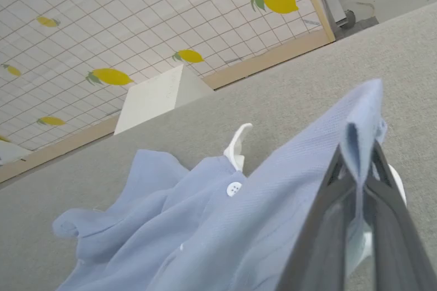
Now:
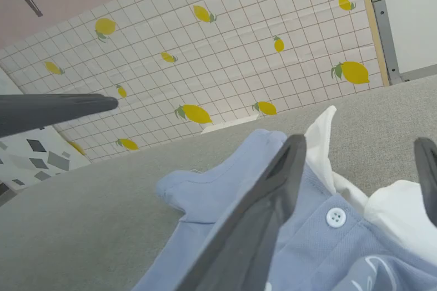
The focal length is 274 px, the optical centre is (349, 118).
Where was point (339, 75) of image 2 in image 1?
[262, 7]
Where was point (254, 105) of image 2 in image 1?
[174, 55]
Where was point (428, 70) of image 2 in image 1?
out of view
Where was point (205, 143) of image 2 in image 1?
[115, 160]
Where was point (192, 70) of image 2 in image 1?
[84, 31]
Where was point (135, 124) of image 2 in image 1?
[48, 100]
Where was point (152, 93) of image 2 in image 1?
[49, 65]
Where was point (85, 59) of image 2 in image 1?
out of view
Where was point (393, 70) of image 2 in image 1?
out of view
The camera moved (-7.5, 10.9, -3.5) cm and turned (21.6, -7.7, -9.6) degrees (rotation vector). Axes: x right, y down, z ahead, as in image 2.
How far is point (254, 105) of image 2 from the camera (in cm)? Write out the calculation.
In image 1: (174, 55)
Lens distortion: small
Corrected for the turn = (174, 55) rotated by (-21.6, 7.7, 9.6) degrees = (230, 137)
Parallax in y = 137 − 105 = 32 px
Pixels from centre = 137 − 118 = 19 px
Depth = (focal length × move down − pixels from centre × move ahead) / parallax = (274 × 10.9 − 19 × (-3.5)) / 32 = (2986.6 − (-66.5)) / 32 = 3053.1 / 32 = 95.4 cm
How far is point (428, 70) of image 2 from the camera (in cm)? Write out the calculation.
In image 1: out of view, so can't triangulate
Depth ≈ 107.8 cm
